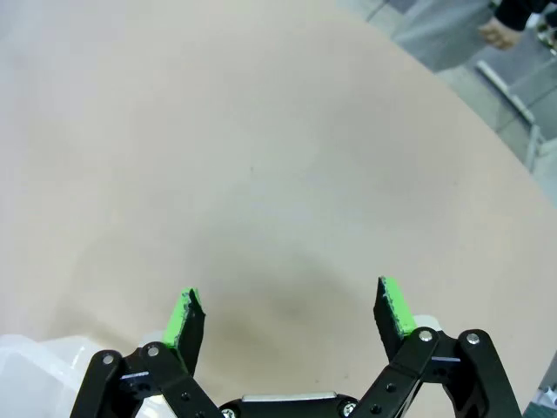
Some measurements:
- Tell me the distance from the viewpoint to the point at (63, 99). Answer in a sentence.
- Along the camera's viewing axis, the point at (63, 99) is 237 millimetres out.
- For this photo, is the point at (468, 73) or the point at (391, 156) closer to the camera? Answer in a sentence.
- Out of the point at (468, 73) and the point at (391, 156), closest to the camera is the point at (391, 156).
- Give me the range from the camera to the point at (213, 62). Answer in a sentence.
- Looking through the camera, the point at (213, 62) is about 261 millimetres away.
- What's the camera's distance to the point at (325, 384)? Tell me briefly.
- The point at (325, 384) is at a depth of 243 millimetres.
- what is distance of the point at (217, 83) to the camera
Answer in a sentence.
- Along the camera's viewing axis, the point at (217, 83) is 259 millimetres out.
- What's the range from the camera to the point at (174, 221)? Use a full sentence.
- The distance between the camera and the point at (174, 221) comes out to 242 millimetres.
